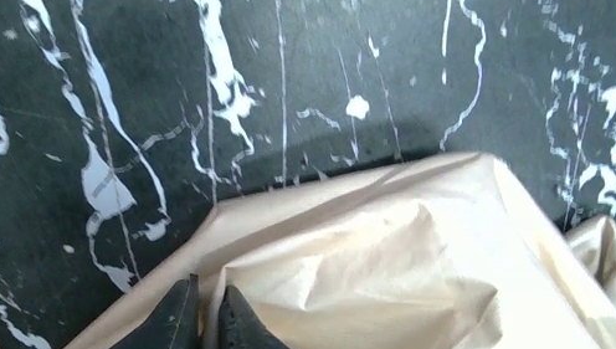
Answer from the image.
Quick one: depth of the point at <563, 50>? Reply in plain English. Close to 17.4 cm.
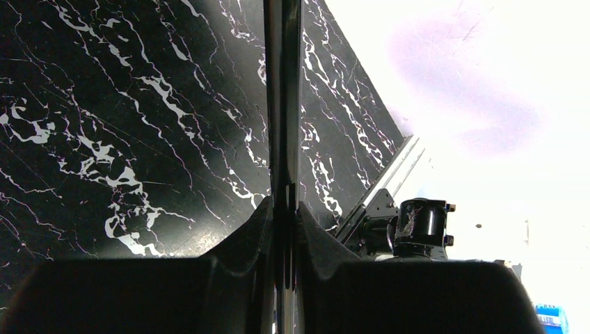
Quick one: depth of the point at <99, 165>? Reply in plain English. Close to 30.6 cm.
